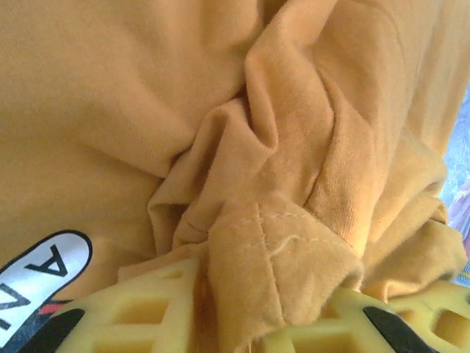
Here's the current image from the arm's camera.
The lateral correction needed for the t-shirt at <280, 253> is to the right.
